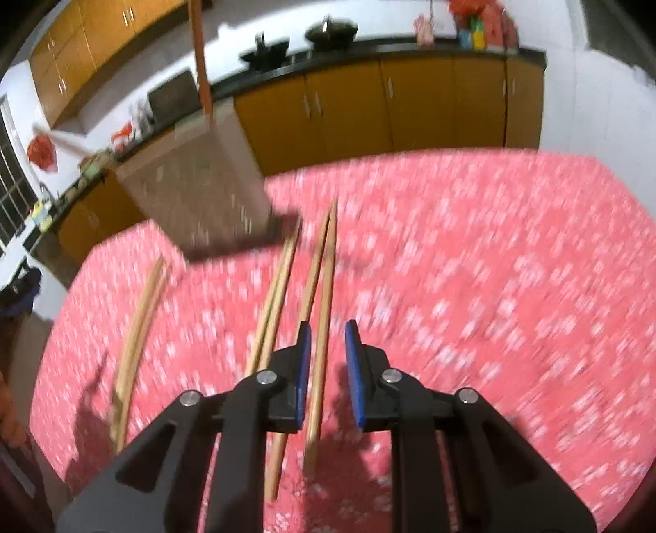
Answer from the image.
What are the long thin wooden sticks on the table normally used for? picking up food
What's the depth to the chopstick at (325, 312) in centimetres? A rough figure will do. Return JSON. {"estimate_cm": 19}
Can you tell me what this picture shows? A two-jawed black gripper reaches over a covered table with wooden sticks and a box-like container on it, in a kitchen with wooden cabinets and a dark countertop.
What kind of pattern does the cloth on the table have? small white floral-like specks on pink-red
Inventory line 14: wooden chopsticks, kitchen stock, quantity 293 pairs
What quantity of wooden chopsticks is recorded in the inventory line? 293 pairs
